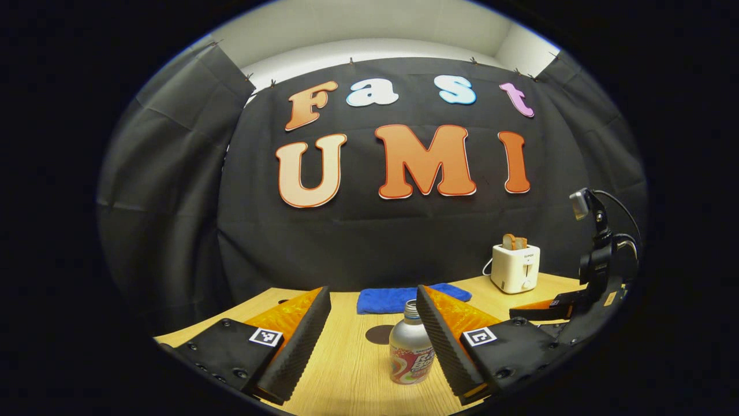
Depth to the coaster at pixel x=379, y=333, please.
Answer: 331 mm
Depth to the spot at pixel x=224, y=247, please.
Answer: 593 mm
Depth to the spot at pixel x=418, y=107, please.
Answer: 655 mm
Depth to the spot at pixel x=511, y=143, please.
Answer: 572 mm
Depth to the spot at pixel x=264, y=337, please.
Answer: 58 mm
Depth to the spot at pixel x=383, y=127, please.
Answer: 647 mm
